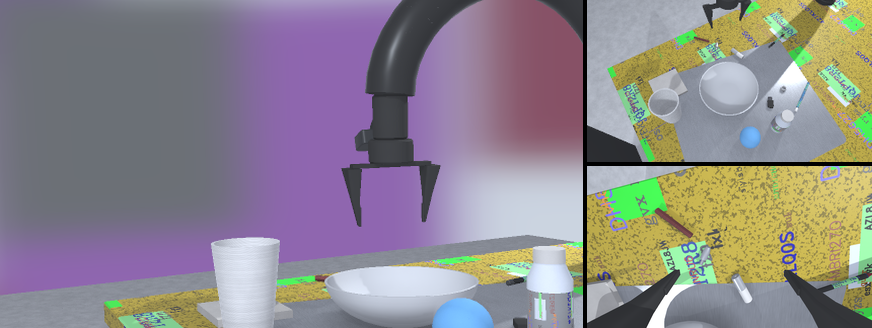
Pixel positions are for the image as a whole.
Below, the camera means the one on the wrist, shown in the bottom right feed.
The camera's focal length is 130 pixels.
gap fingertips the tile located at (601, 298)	246 mm
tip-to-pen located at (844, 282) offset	181 mm right, 63 mm down, 76 mm forward
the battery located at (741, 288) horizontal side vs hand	right
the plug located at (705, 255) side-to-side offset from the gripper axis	39 mm left
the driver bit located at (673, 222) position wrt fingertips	81 mm left, 31 mm up, 78 mm forward
